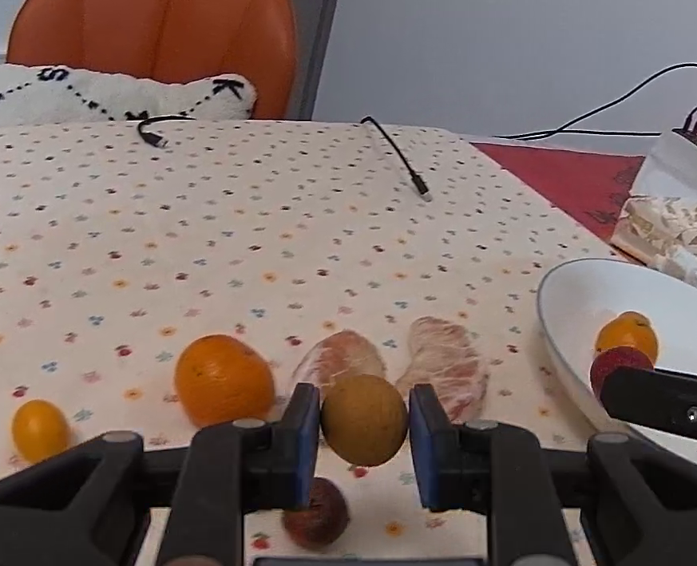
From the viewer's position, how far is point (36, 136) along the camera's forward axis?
1.493ft

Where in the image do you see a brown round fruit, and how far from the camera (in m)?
(365, 417), 0.144 m

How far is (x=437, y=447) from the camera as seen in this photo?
0.355ft

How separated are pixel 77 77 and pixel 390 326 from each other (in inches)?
27.45

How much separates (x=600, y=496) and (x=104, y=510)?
0.076 metres

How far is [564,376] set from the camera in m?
0.278

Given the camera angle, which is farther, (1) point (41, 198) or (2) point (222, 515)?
(1) point (41, 198)

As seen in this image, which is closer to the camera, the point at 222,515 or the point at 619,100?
the point at 222,515

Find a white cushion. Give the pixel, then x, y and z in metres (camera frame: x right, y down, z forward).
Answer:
(104, 100), at (-0.360, -0.264, 0.789)

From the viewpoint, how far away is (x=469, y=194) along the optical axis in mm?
542

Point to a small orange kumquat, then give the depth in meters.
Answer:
[40, 429], 0.199 meters

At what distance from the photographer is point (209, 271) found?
1.128 ft

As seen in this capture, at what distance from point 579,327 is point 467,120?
1080 millimetres

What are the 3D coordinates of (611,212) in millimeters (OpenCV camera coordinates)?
(287, -75, 600)

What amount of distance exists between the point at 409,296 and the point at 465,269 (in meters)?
0.067

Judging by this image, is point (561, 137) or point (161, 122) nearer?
point (161, 122)

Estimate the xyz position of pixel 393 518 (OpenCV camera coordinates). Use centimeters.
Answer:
(1.7, 9.5, 22.5)

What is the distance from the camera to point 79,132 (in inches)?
18.87

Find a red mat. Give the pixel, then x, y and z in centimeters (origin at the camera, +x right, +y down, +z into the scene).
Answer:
(567, 180), at (25.7, -12.0, 65.8)

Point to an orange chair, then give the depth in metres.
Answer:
[160,20], 0.875 metres

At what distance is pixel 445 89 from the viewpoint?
1.391m

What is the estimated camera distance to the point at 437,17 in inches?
54.48
